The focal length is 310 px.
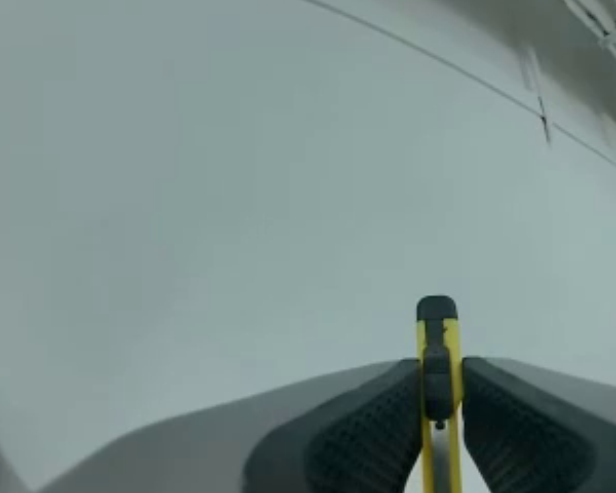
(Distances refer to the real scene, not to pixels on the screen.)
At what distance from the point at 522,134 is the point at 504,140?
0.155m

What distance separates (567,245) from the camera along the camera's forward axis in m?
0.908

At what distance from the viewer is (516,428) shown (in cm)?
6.6

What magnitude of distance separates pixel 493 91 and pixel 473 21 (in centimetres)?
45.2

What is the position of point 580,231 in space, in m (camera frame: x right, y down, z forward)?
(1.115, -0.039, 0.957)

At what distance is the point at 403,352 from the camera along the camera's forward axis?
67.4cm

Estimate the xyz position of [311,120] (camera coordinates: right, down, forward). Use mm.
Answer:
(-5, -303, 740)

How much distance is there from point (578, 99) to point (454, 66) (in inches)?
44.34

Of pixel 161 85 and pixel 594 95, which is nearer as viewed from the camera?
pixel 161 85

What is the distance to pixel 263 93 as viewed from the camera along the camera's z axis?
2.361 feet

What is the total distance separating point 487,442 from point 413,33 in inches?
48.02

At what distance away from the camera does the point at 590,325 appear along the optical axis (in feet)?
2.789

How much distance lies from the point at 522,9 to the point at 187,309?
7.737 feet

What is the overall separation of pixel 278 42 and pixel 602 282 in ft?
5.046

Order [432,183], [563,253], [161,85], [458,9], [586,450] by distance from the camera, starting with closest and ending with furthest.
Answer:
[586,450] < [161,85] < [432,183] < [563,253] < [458,9]

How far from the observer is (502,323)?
75.2cm

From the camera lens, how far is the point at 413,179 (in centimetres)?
78.4

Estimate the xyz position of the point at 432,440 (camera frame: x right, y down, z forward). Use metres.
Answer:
(0.039, 0.073, 0.100)

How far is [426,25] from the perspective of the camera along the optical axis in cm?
96.0

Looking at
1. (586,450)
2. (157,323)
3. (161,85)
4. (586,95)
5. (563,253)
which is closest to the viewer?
(586,450)

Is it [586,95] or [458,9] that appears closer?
[458,9]

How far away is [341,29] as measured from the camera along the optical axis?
832mm
